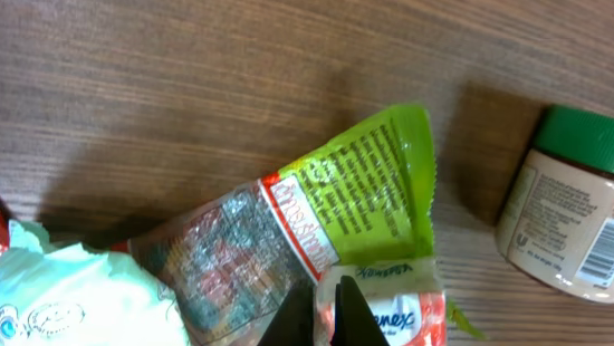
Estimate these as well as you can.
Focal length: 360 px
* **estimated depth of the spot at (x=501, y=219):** 20 cm.
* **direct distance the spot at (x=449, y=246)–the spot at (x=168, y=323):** 16 cm.
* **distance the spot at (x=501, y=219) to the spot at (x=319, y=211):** 11 cm.
